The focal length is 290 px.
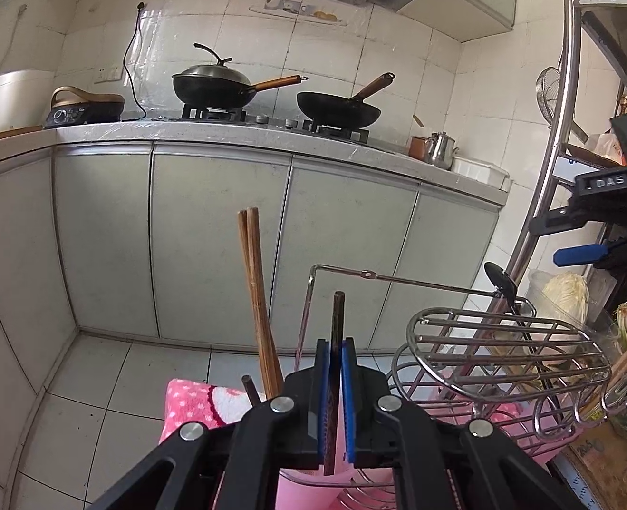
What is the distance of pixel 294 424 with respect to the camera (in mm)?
73

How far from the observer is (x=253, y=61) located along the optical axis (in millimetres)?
1080

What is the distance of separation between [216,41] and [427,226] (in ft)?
3.922

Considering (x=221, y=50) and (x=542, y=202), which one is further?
(x=221, y=50)

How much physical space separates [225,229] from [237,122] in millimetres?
336

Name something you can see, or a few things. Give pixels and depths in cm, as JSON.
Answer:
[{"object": "pink holder", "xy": [305, 494], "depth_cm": 13.3}]

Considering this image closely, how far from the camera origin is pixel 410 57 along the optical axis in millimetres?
1152

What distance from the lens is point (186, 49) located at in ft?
3.251

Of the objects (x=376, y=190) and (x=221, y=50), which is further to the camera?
(x=221, y=50)

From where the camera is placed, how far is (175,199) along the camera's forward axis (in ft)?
2.459

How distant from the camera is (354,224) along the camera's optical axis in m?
0.870

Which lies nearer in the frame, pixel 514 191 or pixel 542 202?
pixel 542 202

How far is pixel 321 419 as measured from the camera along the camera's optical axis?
0.244ft

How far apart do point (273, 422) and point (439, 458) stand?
44 mm

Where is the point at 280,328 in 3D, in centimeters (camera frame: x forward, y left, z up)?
(99.5, 11.6, -25.6)

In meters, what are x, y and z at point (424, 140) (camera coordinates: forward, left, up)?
(1.141, -0.472, 0.505)

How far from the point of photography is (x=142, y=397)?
741mm

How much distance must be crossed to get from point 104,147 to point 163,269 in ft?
1.375
